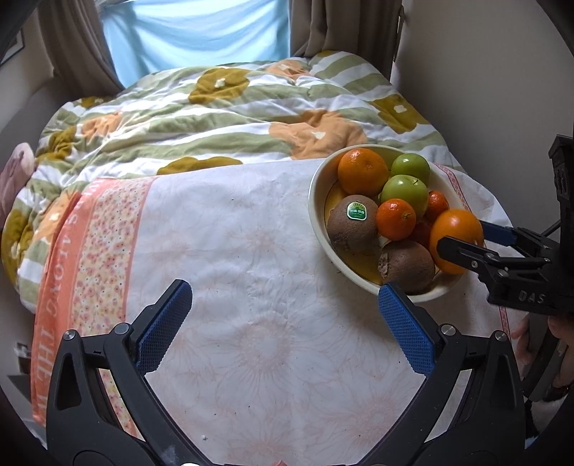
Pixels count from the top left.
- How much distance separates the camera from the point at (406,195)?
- Close to 0.190 m.
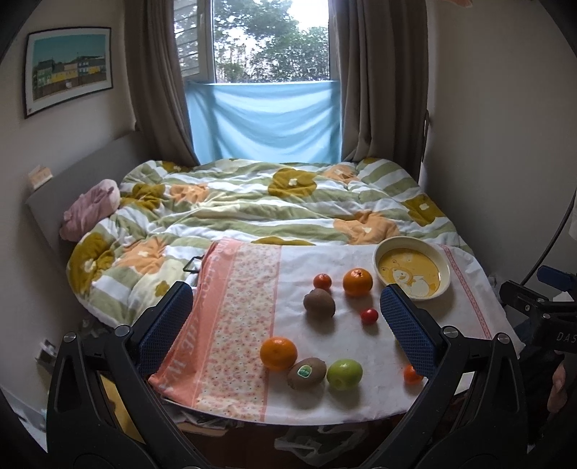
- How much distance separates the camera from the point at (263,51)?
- Close to 1.243 m.
